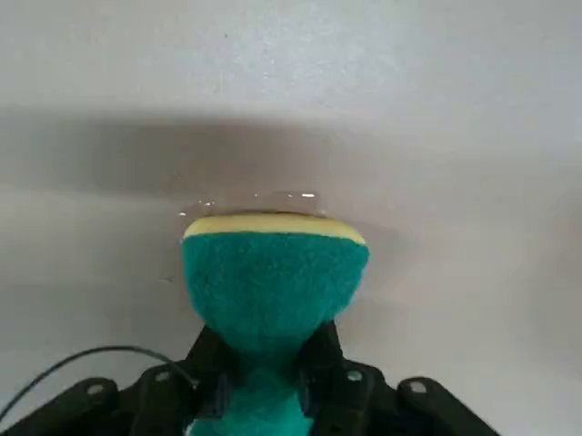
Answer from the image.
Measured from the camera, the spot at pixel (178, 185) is 15 cm away.
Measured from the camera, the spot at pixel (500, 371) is 20 cm away.
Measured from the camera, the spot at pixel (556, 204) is 17 cm away.
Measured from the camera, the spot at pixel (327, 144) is 15 cm away.
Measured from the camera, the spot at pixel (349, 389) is 9 cm away.
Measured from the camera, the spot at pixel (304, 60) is 14 cm away.
